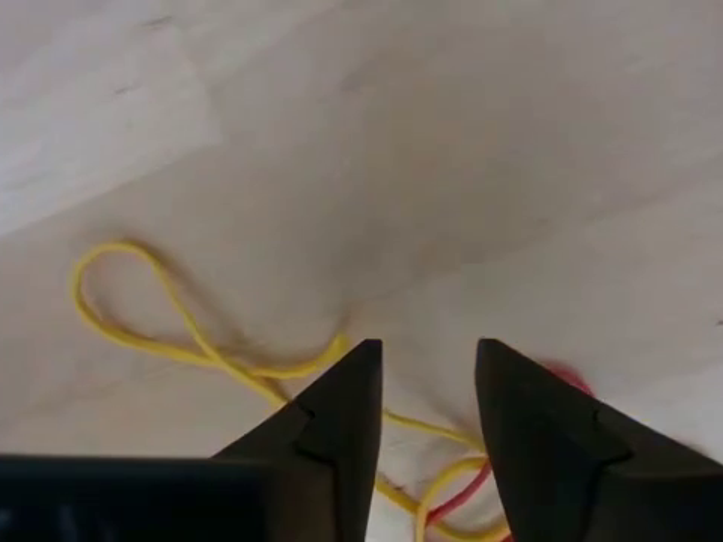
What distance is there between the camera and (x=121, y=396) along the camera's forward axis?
13.5 cm

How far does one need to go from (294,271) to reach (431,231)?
0.112 feet

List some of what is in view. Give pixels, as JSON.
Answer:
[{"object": "red band", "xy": [564, 375]}, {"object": "yellow band", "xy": [169, 325]}]

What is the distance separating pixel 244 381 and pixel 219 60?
7.7 cm

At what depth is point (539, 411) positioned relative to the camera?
0.07 m

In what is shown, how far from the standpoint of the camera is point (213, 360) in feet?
0.42

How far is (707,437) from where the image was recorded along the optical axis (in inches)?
5.16

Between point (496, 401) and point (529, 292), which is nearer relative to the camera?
point (496, 401)

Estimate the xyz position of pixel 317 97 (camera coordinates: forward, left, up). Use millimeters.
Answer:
(103, 9, 37)

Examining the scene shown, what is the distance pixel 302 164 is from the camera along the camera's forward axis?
0.11 m

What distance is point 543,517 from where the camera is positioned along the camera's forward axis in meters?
0.07

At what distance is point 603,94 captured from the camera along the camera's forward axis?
10.0 cm

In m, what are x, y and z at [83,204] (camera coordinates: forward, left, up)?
(0.114, 0.065, 0.016)

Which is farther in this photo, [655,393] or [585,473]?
[655,393]

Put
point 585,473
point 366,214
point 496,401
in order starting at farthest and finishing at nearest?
point 366,214 > point 496,401 > point 585,473

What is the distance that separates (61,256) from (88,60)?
4.7cm

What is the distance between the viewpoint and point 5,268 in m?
0.12

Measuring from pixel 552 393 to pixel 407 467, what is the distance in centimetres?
7.5
